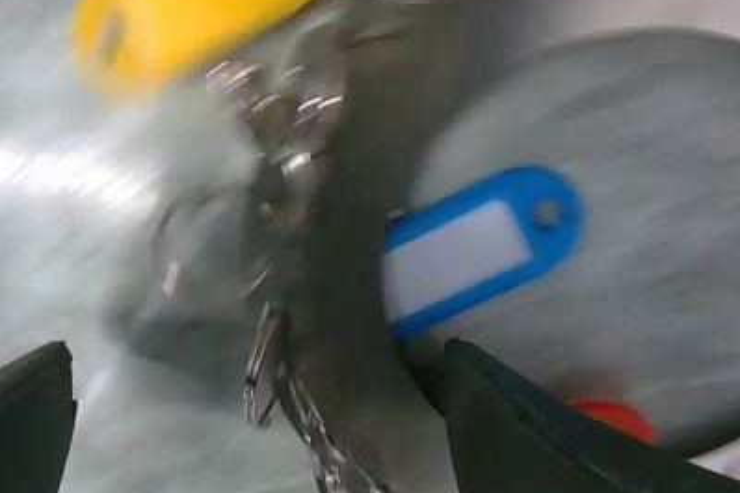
Need the left-right offset of the blue-headed key at (478,242) wrt the fingertips.
A. left by 4 cm
B. right by 4 cm
B. right by 4 cm

How far ahead of the fingertips, along the gripper's axis, is the blue-headed key at (478,242)? Roughly is fine.
1 cm.

Estimate how far from the lens the yellow-headed key at (183,2) is.
A. 6 cm
B. 59 cm
C. 13 cm
D. 27 cm
C. 13 cm

Do we move right or left to line up with the yellow-headed key at (183,2)?
A. right
B. left
B. left

